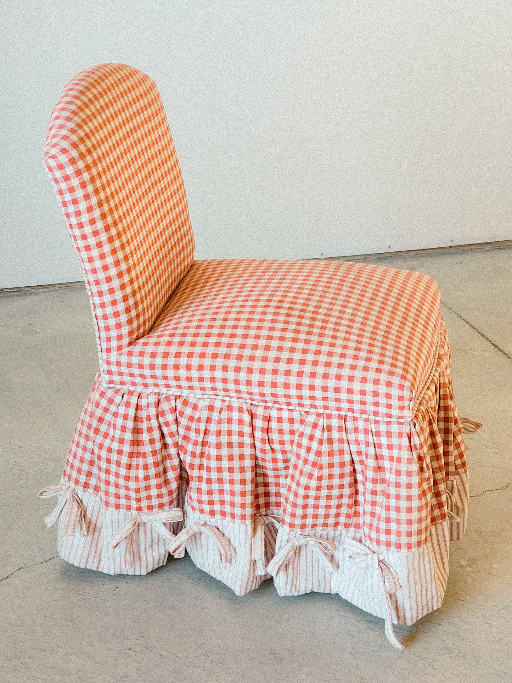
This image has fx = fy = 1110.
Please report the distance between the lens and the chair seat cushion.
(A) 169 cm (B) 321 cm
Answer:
(A)
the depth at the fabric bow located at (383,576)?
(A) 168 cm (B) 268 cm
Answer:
(A)
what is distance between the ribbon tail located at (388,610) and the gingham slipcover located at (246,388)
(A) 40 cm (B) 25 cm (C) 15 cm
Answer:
(A)
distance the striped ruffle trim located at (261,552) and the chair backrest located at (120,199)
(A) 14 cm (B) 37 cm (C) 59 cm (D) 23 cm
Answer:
(C)
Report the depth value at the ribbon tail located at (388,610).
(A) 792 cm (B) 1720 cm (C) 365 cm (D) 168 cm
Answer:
(D)
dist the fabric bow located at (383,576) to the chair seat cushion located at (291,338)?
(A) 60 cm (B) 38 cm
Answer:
(B)
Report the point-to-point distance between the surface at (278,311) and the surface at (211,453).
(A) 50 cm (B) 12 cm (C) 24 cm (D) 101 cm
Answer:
(C)
